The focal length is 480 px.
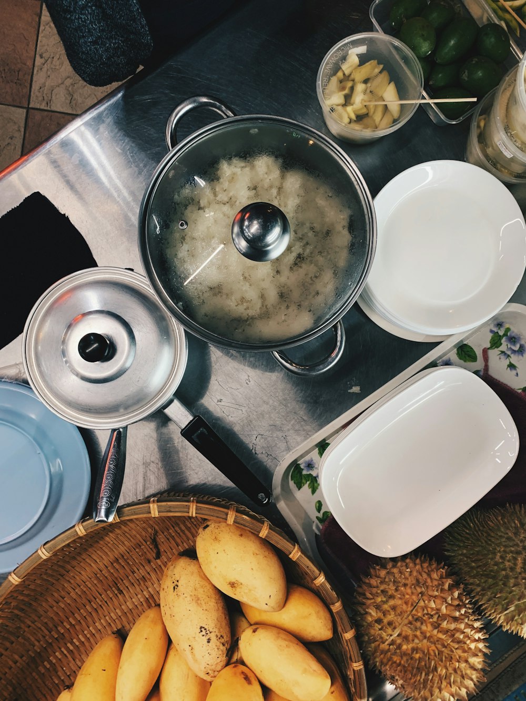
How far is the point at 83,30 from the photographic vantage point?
768 millimetres

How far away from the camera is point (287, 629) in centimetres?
80

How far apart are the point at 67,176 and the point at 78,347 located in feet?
1.21

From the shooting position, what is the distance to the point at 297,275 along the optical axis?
63 cm

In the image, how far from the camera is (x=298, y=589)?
83 centimetres

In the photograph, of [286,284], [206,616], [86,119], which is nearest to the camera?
[286,284]

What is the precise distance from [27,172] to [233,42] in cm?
46

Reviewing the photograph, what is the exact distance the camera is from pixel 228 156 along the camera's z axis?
0.64 meters

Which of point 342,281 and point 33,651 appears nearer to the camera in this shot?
point 342,281

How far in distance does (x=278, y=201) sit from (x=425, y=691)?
828 mm

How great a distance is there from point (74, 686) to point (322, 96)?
43.3 inches

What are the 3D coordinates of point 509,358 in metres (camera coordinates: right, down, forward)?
(0.52, 0.02, 1.01)

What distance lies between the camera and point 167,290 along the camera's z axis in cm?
64

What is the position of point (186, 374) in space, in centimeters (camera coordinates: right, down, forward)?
(-15, 5, 93)

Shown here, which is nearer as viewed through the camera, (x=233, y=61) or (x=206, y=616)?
(x=206, y=616)

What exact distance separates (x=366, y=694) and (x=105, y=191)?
3.32 feet

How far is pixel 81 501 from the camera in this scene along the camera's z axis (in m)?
0.89

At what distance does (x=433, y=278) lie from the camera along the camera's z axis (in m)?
0.86

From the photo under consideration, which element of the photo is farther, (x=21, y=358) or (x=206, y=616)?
(x=21, y=358)

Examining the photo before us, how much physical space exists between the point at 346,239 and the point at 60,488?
0.68m

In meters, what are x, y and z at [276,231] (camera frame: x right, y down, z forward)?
(0.02, -0.14, 0.57)

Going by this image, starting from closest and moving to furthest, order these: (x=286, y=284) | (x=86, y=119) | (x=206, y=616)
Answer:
(x=286, y=284)
(x=206, y=616)
(x=86, y=119)

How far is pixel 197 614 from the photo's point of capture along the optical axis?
2.49 feet
